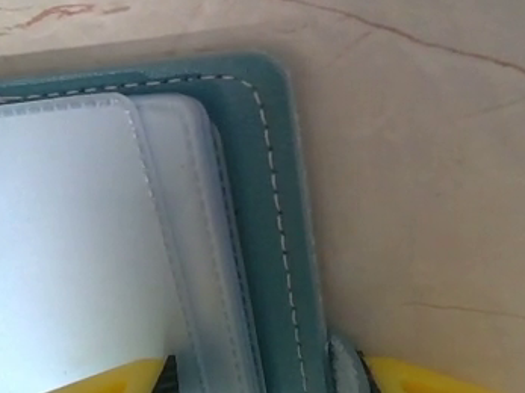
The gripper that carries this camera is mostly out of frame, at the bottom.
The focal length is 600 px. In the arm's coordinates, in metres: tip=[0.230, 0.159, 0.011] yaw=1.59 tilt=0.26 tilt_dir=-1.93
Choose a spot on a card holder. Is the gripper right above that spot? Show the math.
Card holder: pixel (5, 254)
Going straight down, the gripper lands at: (262, 389)
Error right in the image ~ -0.043 m
Error up in the image ~ 0.020 m
Image right, in the arm's axes = (cos(yaw), sin(yaw)) = (cos(1.59), sin(1.59)) = (-0.019, 1.000)
Image up, in the arm's axes = (-sin(yaw), cos(yaw)) = (-1.000, -0.019)
Move = error right * image right + error up * image up = -0.043 * (-0.019, 1.000) + 0.020 * (-1.000, -0.019) = (-0.019, -0.043) m
Goal = tip + move = (0.230, 0.159) + (-0.019, -0.043) = (0.211, 0.116) m
Distance to move = sqrt((-0.019)**2 + (-0.043)**2) = 0.047 m
Lined up (within 0.02 m)? 0.047 >= 0.02, so no
